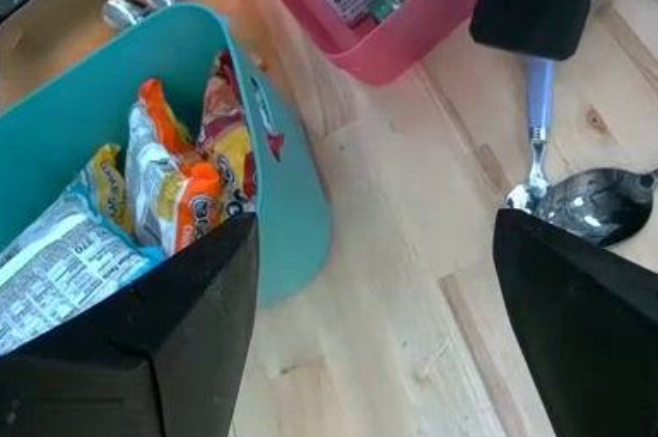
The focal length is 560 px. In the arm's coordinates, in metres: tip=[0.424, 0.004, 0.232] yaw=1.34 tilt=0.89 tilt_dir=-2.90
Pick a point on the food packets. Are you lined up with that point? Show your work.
Food packets: at (159, 193)
Spot straight below the gripper: (572, 336)
Gap right in the picture ≈ -0.210 m
Gap up in the picture ≈ 0.084 m
Picture right, in the arm's axes = (cos(yaw), sin(yaw)) = (cos(1.34), sin(1.34)) = (0.229, 0.973)
Picture up, in the arm's axes = (-sin(yaw), cos(yaw)) = (-0.973, 0.229)
Move = gap right × picture right + gap up × picture up = -0.210 × (0.229, 0.973) + 0.084 × (-0.973, 0.229) = (-0.130, -0.185) m
Goal = tip + move = (0.424, 0.004) + (-0.130, -0.185) = (0.294, -0.181) m
Length of the move = √((-0.130)² + (-0.185)²) = 0.226 m
Lined up (within 0.02 m)? 0.226 ≥ 0.02, so no
